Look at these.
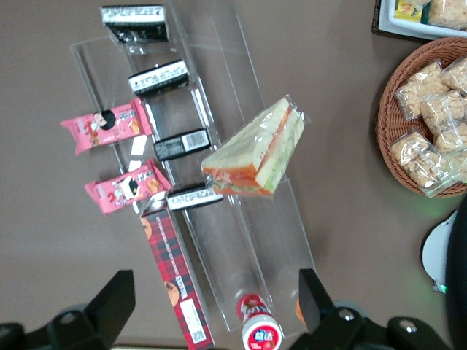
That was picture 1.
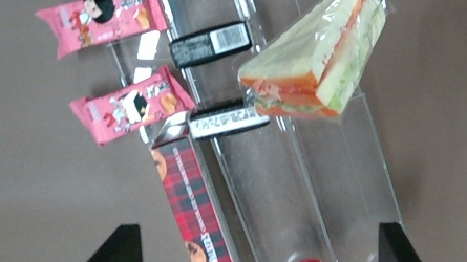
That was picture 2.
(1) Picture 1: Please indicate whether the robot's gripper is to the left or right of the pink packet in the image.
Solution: Right
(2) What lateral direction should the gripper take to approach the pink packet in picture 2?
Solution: Left
